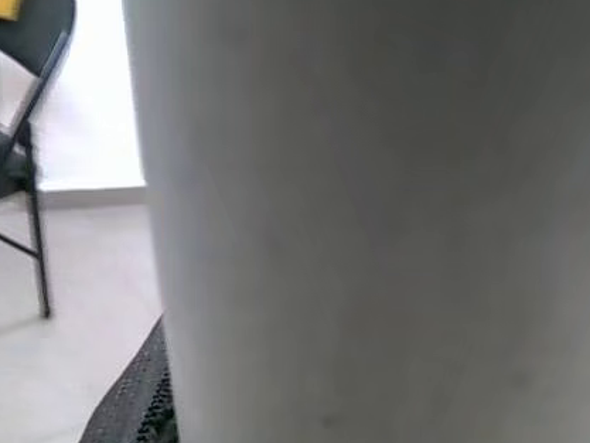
- how far away is pixel x=58, y=51 from the camera in this shot
In cm, please.
- about 91.2 cm
- How far away from the viewer does the white tube at x=412, y=211 sit, in cm?
- about 4.8 cm
- How far does pixel x=262, y=145 lie from the point of view of this shot, in cm?
- about 4.9 cm
- Let me know the depth of pixel x=190, y=214. In cm, please.
- about 5.6 cm
